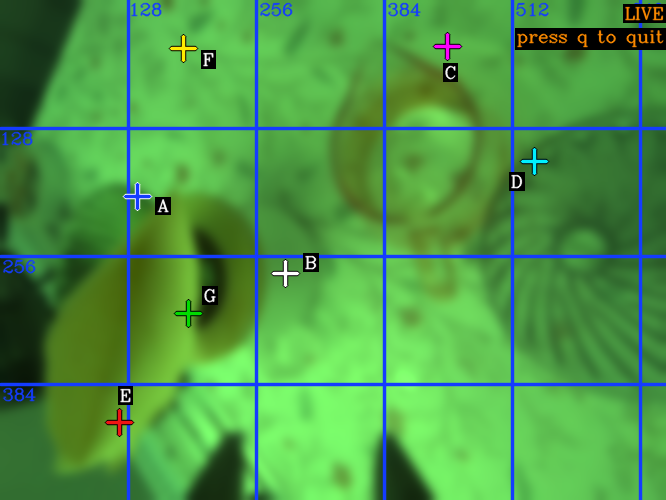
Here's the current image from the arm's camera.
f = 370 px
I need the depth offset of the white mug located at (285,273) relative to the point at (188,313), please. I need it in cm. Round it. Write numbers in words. Twelve centimetres
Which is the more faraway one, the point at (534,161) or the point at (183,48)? The point at (183,48)
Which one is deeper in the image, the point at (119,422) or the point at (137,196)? The point at (137,196)
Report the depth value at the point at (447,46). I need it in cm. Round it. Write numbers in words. Twenty-six centimetres
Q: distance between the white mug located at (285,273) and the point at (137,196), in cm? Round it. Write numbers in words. Eleven centimetres
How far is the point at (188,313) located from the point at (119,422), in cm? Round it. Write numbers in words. Five centimetres
